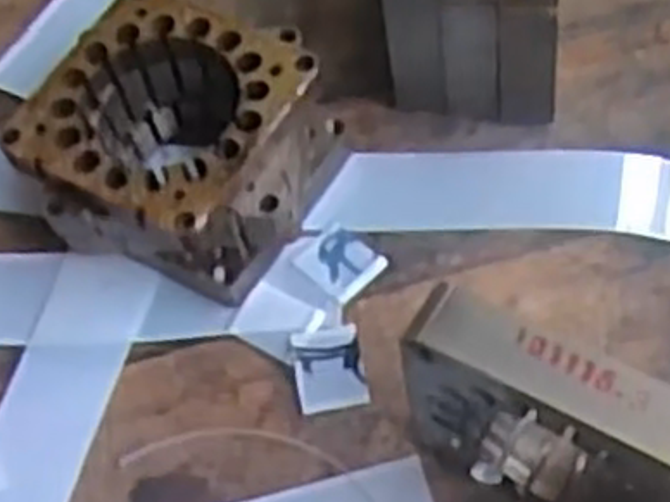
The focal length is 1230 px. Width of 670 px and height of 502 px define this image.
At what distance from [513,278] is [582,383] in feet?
0.331

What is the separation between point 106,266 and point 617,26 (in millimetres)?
178

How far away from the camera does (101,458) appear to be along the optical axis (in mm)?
341

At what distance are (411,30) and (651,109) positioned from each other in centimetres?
8.5

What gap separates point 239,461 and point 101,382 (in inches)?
1.79

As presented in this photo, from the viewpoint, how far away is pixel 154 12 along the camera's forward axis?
364 mm

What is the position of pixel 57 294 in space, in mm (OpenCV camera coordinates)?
(-79, 13, 367)

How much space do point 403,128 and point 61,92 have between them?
0.101 metres

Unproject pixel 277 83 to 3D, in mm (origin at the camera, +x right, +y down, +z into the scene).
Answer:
(-16, -46, 346)

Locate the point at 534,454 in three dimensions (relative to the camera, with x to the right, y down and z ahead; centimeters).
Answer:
(5.1, 5.2, 30.8)

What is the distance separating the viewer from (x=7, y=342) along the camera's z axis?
0.362 m

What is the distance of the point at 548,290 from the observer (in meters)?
0.350

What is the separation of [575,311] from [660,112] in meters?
0.077

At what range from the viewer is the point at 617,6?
0.397 metres

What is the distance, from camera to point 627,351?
1.110ft

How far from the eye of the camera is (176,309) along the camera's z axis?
1.185ft

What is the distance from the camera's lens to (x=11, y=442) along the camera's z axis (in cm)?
34.2

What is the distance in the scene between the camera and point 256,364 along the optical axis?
1.149 ft
